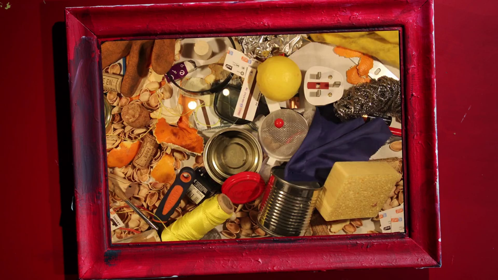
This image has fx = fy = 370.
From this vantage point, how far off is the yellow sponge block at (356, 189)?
It's roughly 449 millimeters from the lens.
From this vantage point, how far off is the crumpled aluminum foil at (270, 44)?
It's roughly 459 millimeters from the lens.
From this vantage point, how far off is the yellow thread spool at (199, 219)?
It's roughly 457 millimeters from the lens.
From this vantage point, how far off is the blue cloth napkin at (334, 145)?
It's roughly 455 millimeters from the lens.
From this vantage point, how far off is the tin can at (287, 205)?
It's roughly 451 millimeters from the lens.
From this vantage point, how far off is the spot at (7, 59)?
It's roughly 478 millimeters from the lens.
